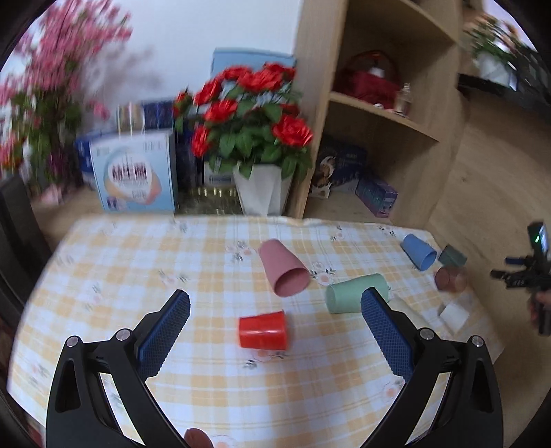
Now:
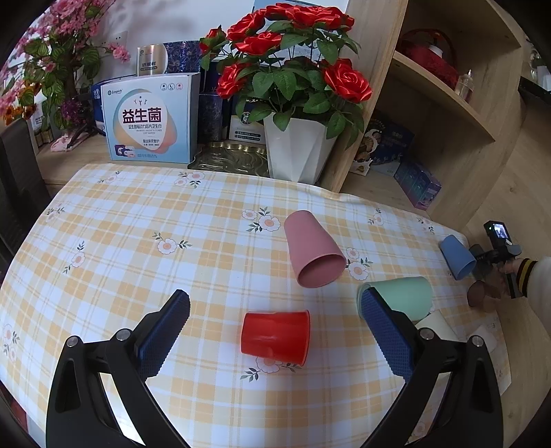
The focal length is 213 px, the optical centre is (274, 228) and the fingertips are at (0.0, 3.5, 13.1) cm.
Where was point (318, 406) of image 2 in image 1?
[308, 383]
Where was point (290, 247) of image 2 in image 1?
[265, 268]
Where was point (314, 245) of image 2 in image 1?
[283, 264]
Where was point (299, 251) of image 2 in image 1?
[272, 270]
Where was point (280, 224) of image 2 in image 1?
[256, 252]
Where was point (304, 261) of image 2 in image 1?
[276, 276]
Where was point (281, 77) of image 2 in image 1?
[241, 137]
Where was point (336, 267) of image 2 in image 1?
[303, 278]
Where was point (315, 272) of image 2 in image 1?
[287, 284]
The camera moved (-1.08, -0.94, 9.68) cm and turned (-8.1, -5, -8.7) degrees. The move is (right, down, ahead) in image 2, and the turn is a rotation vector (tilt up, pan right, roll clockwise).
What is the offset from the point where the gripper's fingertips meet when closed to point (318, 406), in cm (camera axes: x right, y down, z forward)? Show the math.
In image 1: (308, 383)
Lens distortion: too large to triangulate
Depth by eye ≈ 17.9 cm
Right of the camera ≈ 5.2 cm
Down from the camera ≈ 20.7 cm
Offset = (right, down, depth) - fingertips = (5.2, 20.7, 17.9) - (0.0, 3.5, 13.1) = (5.2, 17.2, 4.8) cm
Between the fingers? no
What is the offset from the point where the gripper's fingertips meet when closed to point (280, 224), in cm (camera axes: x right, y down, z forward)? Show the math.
In image 1: (256, 252)
Lens distortion: small
Corrected for the turn = (256, 252) rotated by (8.1, 5, 8.7) degrees = (274, 220)
Shift in x = 274 - 280 = -6 px, too small to triangulate
Depth by eye ≈ 37.7 cm
Right of the camera = (x - centre x) · depth / focal length = (280 - 274) · 37.7 / 213 = 1.1 cm
Down from the camera = (y - centre y) · depth / focal length = (224 - 228) · 37.7 / 213 = -0.7 cm
Offset = (right, down, depth) - fingertips = (1.1, -0.7, 37.7) - (0.0, 3.5, 13.1) = (1.1, -4.2, 24.6) cm
Between the fingers? no
